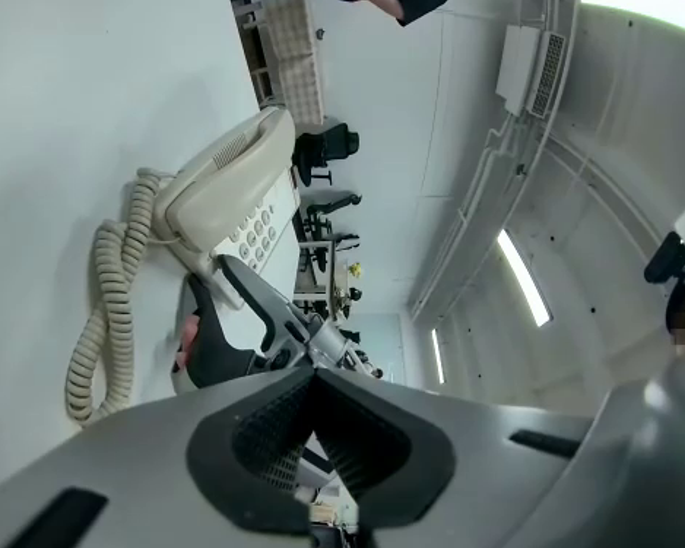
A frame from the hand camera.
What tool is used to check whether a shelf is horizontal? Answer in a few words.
A spirit level.
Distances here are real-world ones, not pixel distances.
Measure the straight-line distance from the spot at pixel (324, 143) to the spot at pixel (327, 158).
They're about 24.6 cm apart.
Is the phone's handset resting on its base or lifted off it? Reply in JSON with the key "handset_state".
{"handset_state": "resting on base"}
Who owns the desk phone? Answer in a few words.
Can't tell from the photo.
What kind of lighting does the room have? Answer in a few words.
Bright overhead strip lights.
